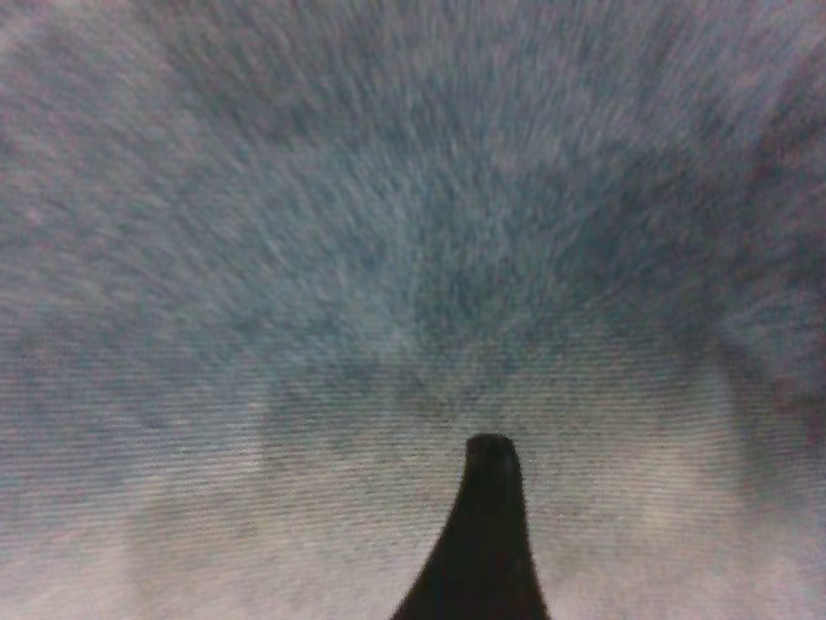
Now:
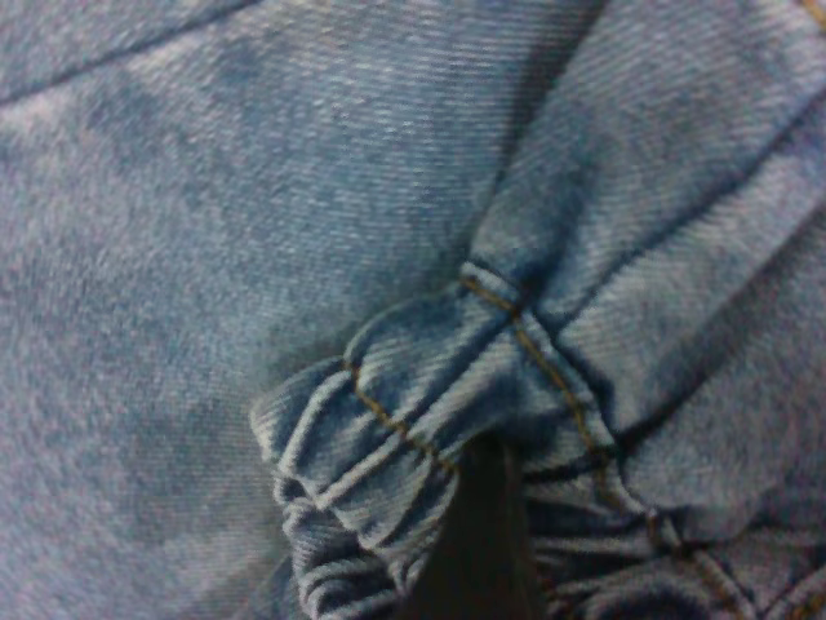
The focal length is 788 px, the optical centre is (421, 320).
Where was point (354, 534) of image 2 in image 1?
out of view
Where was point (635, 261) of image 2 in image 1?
out of view
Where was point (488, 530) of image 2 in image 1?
on the gripper
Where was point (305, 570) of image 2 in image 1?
out of view
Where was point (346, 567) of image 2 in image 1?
out of view
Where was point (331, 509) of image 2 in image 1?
out of view
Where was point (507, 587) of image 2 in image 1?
on the gripper
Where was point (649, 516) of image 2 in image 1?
out of view
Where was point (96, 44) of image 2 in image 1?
out of view
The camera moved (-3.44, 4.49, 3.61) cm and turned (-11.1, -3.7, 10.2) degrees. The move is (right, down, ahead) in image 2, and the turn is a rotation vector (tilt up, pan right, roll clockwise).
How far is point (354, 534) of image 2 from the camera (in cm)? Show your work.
Match in image 1: out of view, so can't triangulate
Depth ≈ 12.3 cm
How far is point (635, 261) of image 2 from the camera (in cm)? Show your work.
Match in image 1: out of view, so can't triangulate
Depth ≈ 10.6 cm
